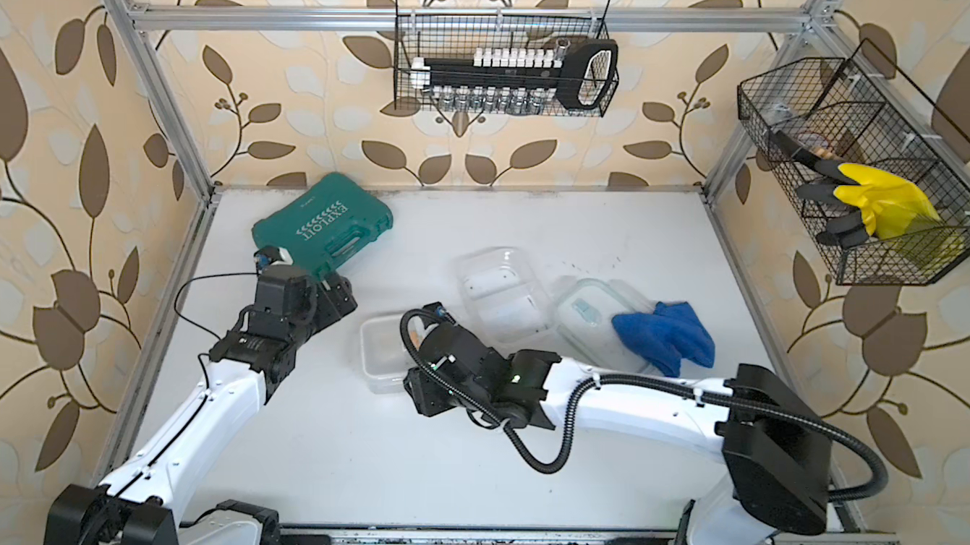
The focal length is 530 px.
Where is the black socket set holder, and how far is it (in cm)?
(497, 78), 86.4 cm
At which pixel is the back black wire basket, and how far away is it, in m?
(511, 53), 0.827 m
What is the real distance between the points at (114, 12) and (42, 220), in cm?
39.4
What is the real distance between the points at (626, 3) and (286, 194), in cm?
79.4
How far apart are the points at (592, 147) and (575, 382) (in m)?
0.750
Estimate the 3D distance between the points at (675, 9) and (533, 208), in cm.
47.3
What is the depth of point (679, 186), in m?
1.256
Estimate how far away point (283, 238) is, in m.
1.086
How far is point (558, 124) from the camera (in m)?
1.135
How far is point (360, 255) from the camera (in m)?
1.106
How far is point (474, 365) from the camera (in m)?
0.621
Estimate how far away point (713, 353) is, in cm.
94.9
